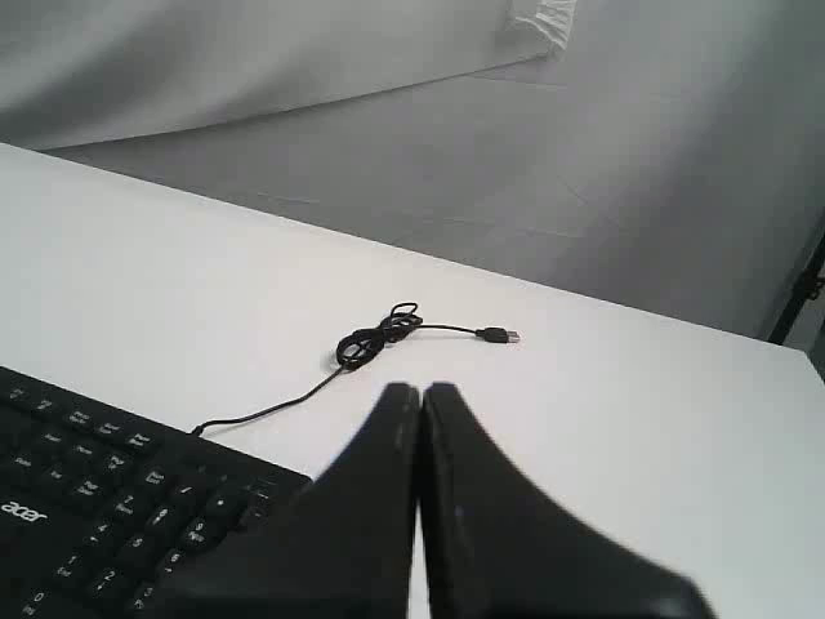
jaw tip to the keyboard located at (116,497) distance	22.8 centimeters
